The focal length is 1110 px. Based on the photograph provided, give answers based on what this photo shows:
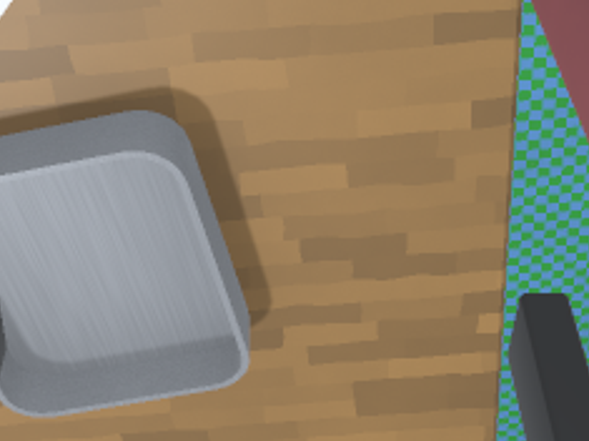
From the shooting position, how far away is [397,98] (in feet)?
1.21

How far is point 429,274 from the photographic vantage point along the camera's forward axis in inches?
16.68

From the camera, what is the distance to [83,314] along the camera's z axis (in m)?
0.43

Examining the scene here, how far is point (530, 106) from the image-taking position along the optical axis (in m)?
1.18

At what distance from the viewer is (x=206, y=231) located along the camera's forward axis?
14.90 inches

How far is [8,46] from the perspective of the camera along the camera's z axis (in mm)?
349
